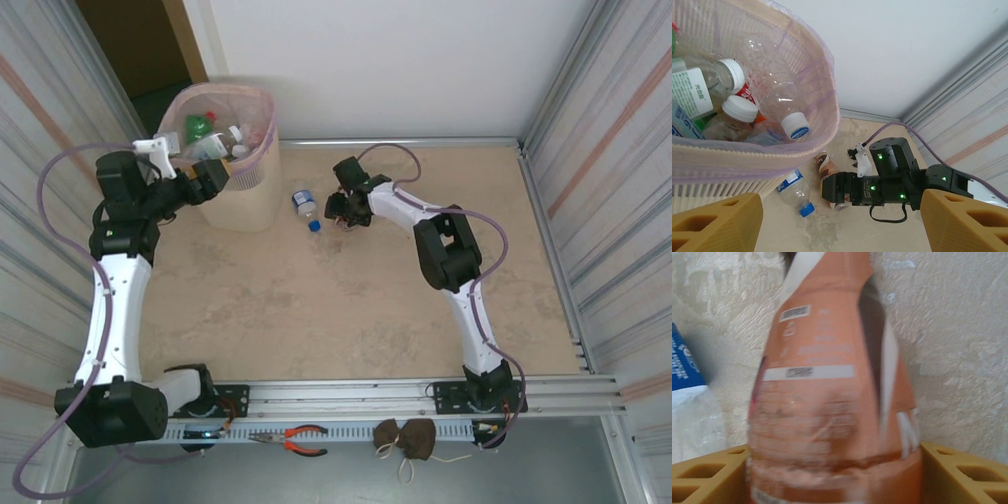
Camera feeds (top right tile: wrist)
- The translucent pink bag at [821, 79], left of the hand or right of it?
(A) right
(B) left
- (B) left
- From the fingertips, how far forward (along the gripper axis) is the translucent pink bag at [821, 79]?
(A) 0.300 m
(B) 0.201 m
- (B) 0.201 m
